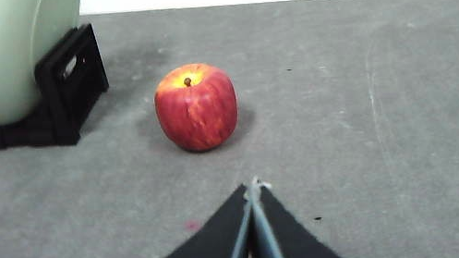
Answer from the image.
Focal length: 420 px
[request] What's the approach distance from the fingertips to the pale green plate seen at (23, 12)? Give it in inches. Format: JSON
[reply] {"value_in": 8.8}
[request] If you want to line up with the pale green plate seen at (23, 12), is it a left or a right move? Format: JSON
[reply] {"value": "left"}
